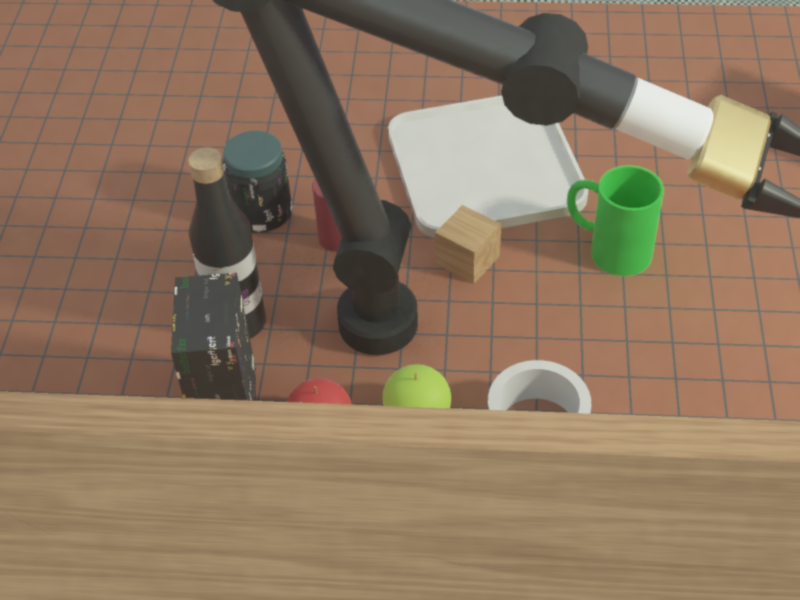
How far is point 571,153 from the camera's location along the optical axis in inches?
57.49

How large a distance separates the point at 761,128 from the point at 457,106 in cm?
53.7

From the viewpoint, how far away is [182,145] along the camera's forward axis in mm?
1513

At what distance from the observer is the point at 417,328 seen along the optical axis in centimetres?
131.0

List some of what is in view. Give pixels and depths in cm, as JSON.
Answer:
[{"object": "jar", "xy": [258, 179], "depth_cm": 135.0}, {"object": "box", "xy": [212, 339], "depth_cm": 112.1}]

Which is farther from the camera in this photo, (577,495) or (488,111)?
(488,111)

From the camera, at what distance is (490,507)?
547 millimetres

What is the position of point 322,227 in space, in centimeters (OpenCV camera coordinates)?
(-8.4, -7.8, 136.6)

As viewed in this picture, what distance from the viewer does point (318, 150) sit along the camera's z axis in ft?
3.641

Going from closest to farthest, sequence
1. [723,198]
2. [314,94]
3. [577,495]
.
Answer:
[577,495]
[314,94]
[723,198]

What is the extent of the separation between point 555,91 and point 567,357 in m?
0.354

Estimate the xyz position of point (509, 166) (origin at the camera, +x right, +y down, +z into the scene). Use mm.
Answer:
(127, -155, 1466)

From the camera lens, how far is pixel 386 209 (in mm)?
1218

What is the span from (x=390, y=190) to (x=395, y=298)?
22.4 centimetres

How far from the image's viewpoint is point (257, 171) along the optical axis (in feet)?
4.397

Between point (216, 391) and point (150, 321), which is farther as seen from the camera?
point (150, 321)

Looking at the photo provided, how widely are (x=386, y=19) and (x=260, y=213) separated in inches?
16.90

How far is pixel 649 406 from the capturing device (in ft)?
4.072
